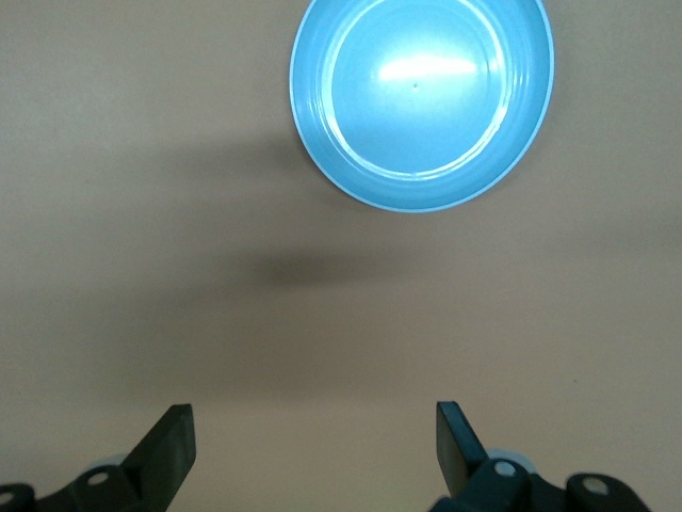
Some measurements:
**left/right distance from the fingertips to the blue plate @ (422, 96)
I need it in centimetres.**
right 7.6 cm

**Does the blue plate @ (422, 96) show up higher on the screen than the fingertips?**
yes

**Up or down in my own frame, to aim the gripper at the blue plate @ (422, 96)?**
up

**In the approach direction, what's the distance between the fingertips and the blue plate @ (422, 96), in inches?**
7.3 in

